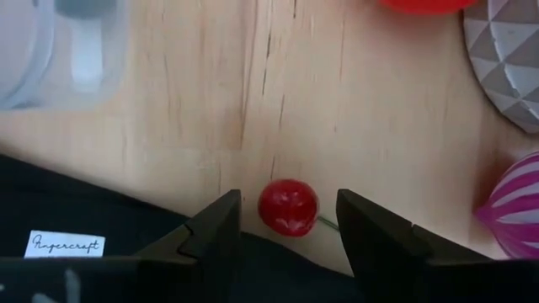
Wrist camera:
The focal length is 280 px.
In this image, the magenta striped ball sits on the gripper's right.
Measured at the fingertips, my distance to the small red cherry is 4 mm.
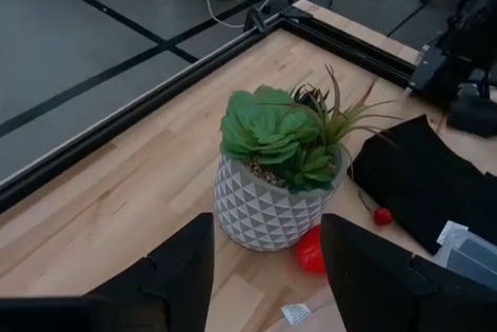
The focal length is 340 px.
In this image, the spiky green plant at (283, 163) sits on the gripper's right.
